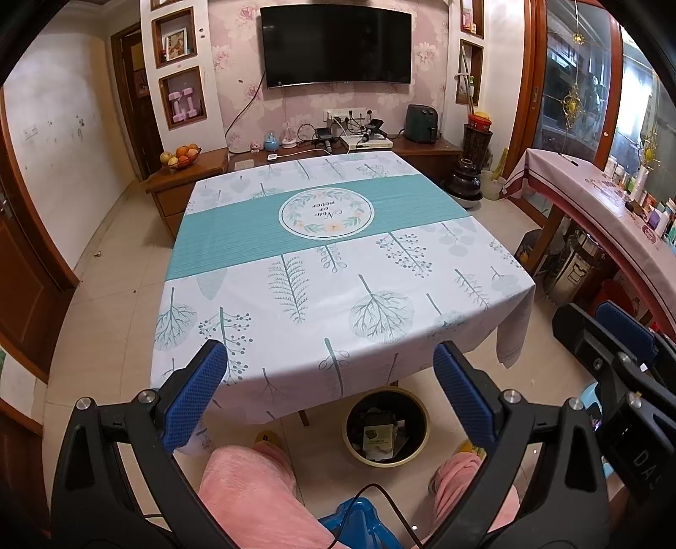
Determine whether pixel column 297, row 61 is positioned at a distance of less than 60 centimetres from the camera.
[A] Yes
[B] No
B
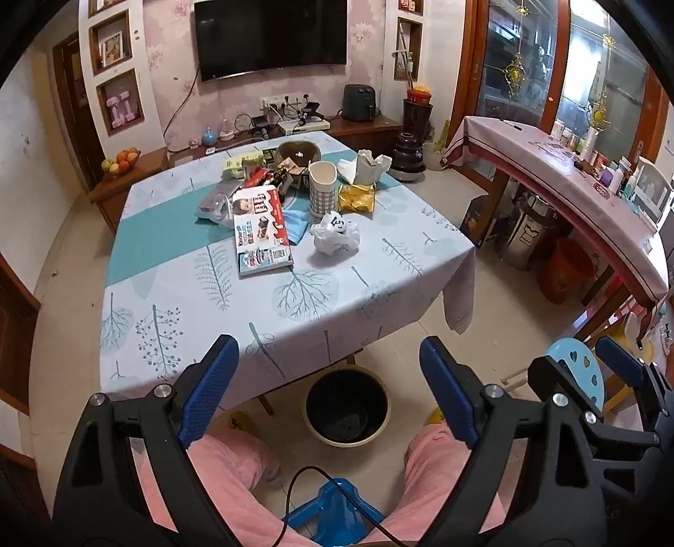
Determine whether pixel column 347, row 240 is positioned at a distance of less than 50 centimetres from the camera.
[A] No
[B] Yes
B
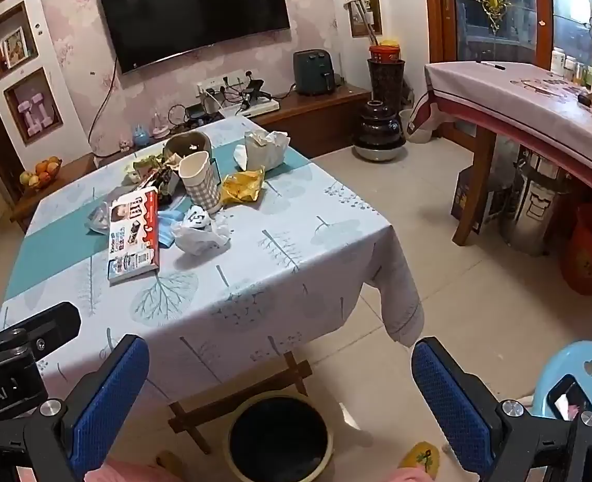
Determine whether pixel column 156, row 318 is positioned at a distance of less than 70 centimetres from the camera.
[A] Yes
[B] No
A
